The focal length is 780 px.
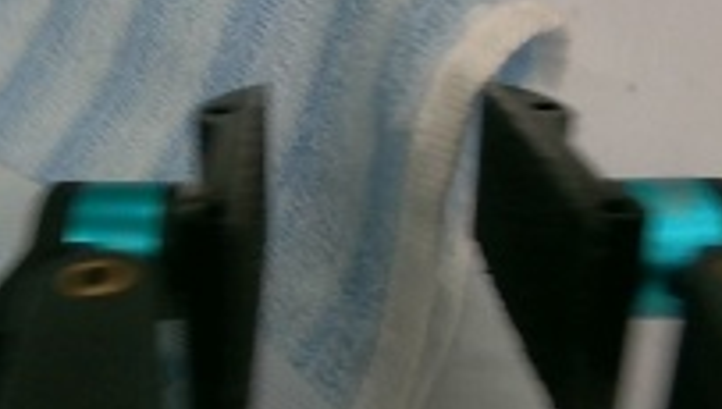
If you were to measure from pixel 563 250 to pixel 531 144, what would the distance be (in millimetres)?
12

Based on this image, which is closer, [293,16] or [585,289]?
[585,289]

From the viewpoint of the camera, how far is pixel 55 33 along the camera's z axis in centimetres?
13.0

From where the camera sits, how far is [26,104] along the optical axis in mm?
123

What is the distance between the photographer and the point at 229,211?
0.244ft

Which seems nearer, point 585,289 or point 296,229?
point 585,289

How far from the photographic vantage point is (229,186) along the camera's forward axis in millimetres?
77

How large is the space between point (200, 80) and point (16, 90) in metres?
0.036

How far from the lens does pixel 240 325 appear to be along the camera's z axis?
7.7cm

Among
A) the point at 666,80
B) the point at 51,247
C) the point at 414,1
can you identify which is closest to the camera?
the point at 51,247

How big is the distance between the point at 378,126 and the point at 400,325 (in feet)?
0.083

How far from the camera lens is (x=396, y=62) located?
0.097m

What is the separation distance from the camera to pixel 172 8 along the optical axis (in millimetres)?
121

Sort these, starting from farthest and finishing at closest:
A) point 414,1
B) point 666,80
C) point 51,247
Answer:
point 666,80 → point 414,1 → point 51,247

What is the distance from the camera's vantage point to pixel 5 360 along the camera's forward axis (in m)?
0.060

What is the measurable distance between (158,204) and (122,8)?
6.4 cm

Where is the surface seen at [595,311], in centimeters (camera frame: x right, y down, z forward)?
(2.2, 1.0, 7.5)

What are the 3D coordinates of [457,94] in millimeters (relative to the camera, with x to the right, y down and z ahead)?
(12, -14, 94)

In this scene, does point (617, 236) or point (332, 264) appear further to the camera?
point (332, 264)

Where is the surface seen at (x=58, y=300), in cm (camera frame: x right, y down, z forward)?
(-2.5, 0.8, 6.2)

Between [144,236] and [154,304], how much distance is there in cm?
1.2

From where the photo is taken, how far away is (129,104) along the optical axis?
117 millimetres
